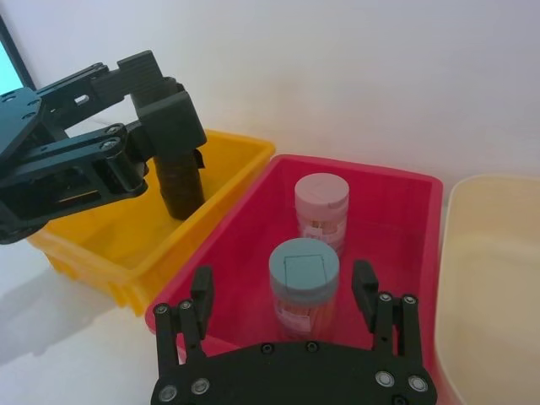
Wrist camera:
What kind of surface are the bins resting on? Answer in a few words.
A plain white surface
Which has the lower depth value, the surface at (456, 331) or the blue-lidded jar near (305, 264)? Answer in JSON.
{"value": "blue-lidded jar near (305, 264)"}
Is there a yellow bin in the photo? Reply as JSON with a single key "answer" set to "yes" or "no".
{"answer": "yes"}
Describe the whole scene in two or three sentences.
Three open plastic bins, one yellow, one red-pink and one cream, sit side by side in front of a pale wall. Two lidded containers, one with a pink lid and one with a blue-grey lid, stand in the middle bin. A black gripper reaches in from the bottom of the view, and another black robot arm holds a dark object over the yellow bin.
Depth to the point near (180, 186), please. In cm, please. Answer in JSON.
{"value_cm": 38.0}
